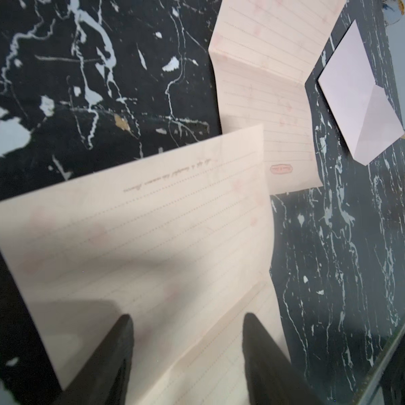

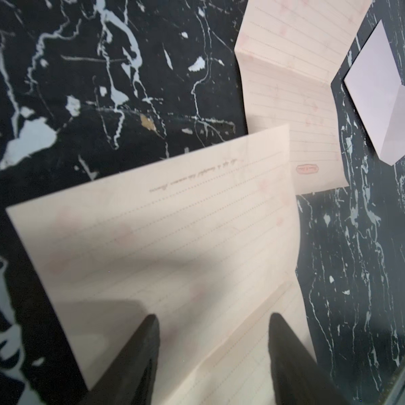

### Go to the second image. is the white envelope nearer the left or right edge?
Right.

